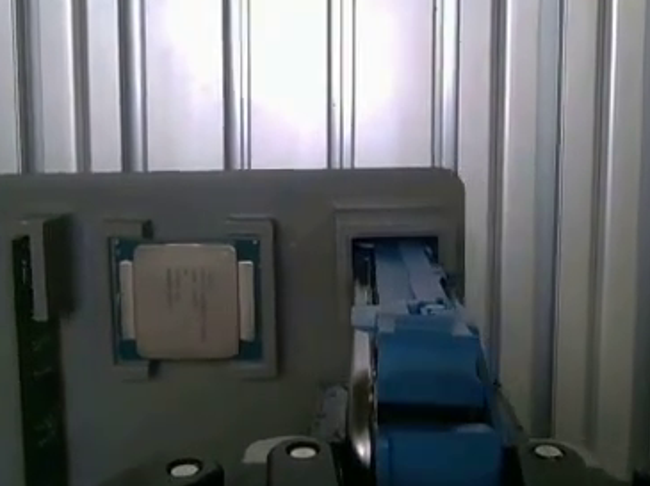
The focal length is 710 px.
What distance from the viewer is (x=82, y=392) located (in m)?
0.266

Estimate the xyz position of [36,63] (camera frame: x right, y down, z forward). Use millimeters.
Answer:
(-109, -68, 266)

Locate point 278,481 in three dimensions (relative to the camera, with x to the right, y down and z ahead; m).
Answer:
(-0.007, 0.035, 0.108)

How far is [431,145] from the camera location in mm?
262

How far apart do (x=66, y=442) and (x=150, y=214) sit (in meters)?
0.091

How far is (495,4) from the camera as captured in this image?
0.254 m

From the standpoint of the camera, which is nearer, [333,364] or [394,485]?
[394,485]

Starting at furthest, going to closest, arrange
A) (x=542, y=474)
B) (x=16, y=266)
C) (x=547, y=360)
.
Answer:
(x=547, y=360) → (x=16, y=266) → (x=542, y=474)

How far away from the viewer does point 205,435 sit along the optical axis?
0.265 metres

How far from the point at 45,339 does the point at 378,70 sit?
155 millimetres

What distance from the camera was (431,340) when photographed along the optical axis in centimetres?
13.1

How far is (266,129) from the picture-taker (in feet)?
0.863

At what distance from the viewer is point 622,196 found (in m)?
0.263

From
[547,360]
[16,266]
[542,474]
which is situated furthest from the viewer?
[547,360]

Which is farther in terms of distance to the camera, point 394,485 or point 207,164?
point 207,164

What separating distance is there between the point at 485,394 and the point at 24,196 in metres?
0.195

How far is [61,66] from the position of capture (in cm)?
26.2

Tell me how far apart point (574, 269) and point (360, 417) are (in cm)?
16.2

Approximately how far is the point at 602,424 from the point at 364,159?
14.0cm

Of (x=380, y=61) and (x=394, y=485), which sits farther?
(x=380, y=61)

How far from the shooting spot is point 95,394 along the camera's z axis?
266 millimetres

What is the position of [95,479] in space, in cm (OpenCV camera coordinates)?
(-8.5, 8.8, 27.1)

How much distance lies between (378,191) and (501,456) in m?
0.142
